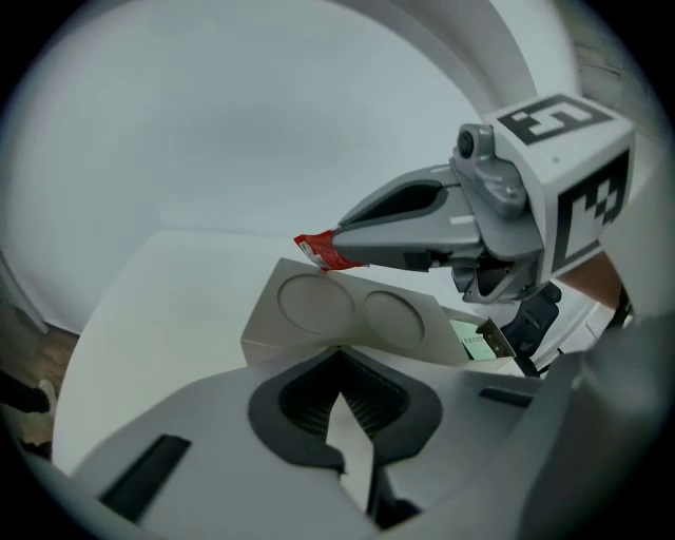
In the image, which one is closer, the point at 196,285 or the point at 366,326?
the point at 366,326

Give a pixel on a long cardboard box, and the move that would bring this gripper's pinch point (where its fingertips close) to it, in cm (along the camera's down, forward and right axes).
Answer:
(348, 305), offset (-1.6, 5.8, 0.4)

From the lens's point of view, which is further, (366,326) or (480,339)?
(480,339)

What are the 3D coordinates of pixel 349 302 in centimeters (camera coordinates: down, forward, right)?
(3.5, 17.3, 1.3)

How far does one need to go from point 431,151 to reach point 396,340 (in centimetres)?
48.7

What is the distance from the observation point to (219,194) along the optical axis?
0.879 ft

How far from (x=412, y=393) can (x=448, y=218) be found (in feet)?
0.26

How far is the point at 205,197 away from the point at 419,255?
394 millimetres

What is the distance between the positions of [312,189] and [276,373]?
0.35 metres

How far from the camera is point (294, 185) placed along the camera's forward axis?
1.027 ft

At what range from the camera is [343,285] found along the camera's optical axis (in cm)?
19.1

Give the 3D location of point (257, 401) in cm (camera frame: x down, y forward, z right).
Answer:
(4.8, 4.5, -2.9)

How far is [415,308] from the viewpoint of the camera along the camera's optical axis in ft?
0.65

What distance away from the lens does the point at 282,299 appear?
0.478ft

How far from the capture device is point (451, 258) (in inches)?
2.75

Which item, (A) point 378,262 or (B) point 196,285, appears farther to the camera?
(B) point 196,285

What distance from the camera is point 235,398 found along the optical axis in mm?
45

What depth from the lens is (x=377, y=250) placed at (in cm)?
8.4

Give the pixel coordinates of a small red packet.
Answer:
(322, 251)
